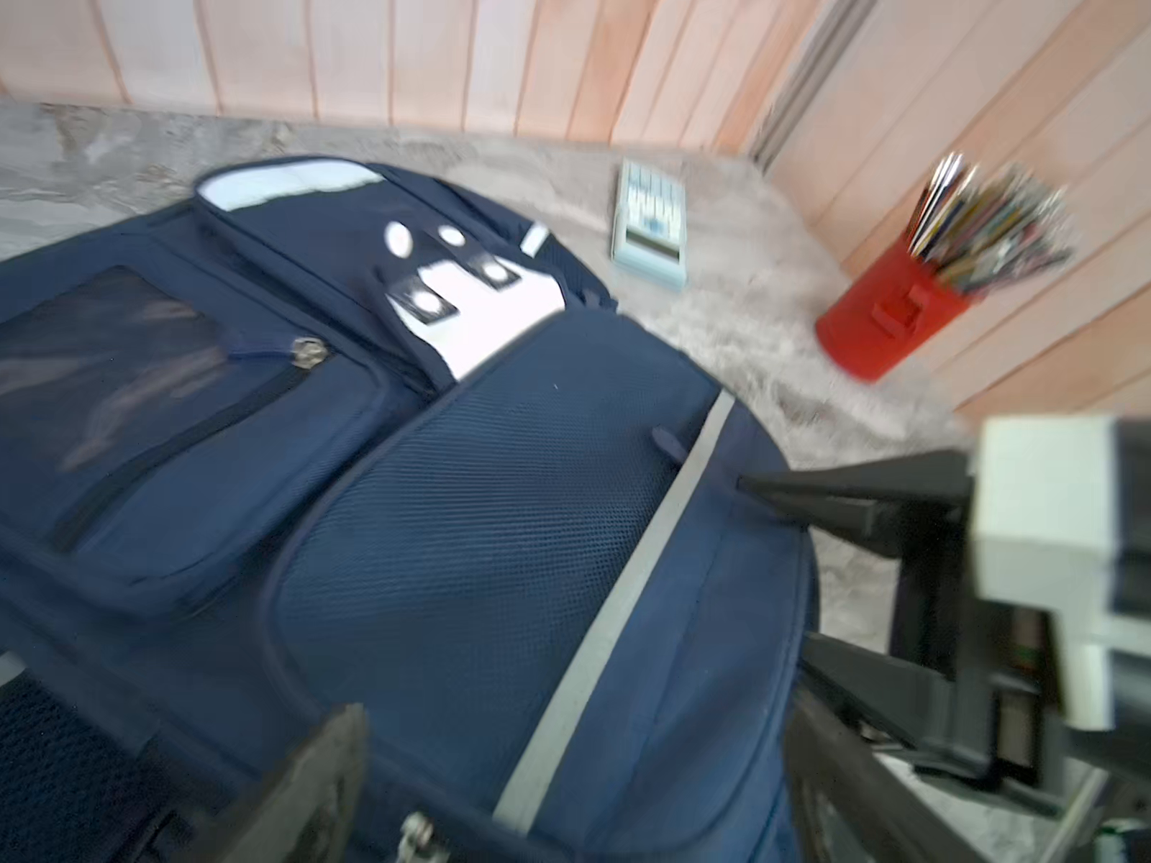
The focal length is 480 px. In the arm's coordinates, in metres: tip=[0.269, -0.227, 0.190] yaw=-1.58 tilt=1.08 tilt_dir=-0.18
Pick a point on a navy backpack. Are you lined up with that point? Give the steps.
Navy backpack: pixel (303, 454)
Going straight down, the gripper lands at: (510, 745)
Gap right in the picture: about -0.078 m
Gap up in the picture: about 0.086 m
Picture right, in the arm's axes = (cos(yaw), sin(yaw)) = (cos(-1.58), sin(-1.58)) = (-0.009, -1.000)
Picture up, in the arm's axes = (-sin(yaw), cos(yaw)) = (1.000, -0.009)
Move = gap right * picture right + gap up * picture up = -0.078 * (-0.009, -1.000) + 0.086 * (1.000, -0.009) = (0.087, 0.077) m
New position = tip + move = (0.269, -0.227) + (0.087, 0.077) = (0.356, -0.150) m
Length of the move = sqrt(0.087^2 + 0.077^2) = 0.116 m
Lined up (within 0.02 m)? 0.116 >= 0.02, so no
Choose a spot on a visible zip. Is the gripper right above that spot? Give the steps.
Visible zip: pixel (308, 352)
Going straight down, the gripper lands at: (510, 745)
Gap right in the picture: about -0.090 m
Gap up in the picture: about 0.136 m
Picture right, in the arm's axes = (cos(yaw), sin(yaw)) = (cos(-1.58), sin(-1.58)) = (-0.009, -1.000)
Picture up, in the arm's axes = (-sin(yaw), cos(yaw)) = (1.000, -0.009)
Move = gap right * picture right + gap up * picture up = -0.090 * (-0.009, -1.000) + 0.136 * (1.000, -0.009) = (0.137, 0.089) m
New position = tip + move = (0.269, -0.227) + (0.137, 0.089) = (0.406, -0.138) m
Length of the move = sqrt(0.137^2 + 0.089^2) = 0.163 m
Lined up (within 0.02 m)? 0.163 >= 0.02, so no
